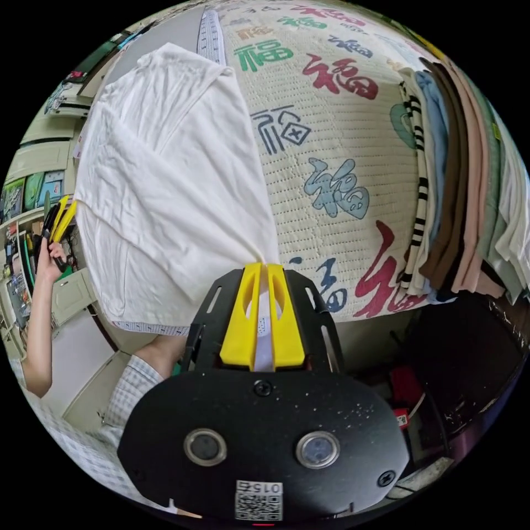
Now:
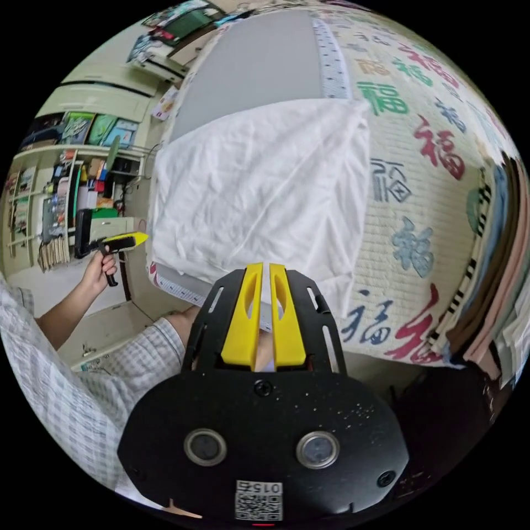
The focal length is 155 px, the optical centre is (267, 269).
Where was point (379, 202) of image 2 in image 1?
[274, 155]
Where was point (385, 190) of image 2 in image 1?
[277, 139]
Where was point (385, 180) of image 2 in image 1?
[274, 129]
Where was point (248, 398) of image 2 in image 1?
on the gripper
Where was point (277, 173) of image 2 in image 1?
[161, 172]
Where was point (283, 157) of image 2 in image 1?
[162, 154]
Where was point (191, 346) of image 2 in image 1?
on the gripper
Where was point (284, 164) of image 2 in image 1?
[164, 161]
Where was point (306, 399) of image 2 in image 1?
on the gripper
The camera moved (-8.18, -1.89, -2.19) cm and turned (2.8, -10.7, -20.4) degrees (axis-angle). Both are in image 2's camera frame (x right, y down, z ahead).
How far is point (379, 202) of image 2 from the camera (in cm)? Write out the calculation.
Same point in image 1: (274, 155)
Lens distortion: too large to triangulate
Depth by eye ≈ 18.9 cm
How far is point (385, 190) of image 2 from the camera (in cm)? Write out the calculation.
Same point in image 1: (277, 139)
Lens distortion: too large to triangulate
Depth by eye ≈ 17.9 cm
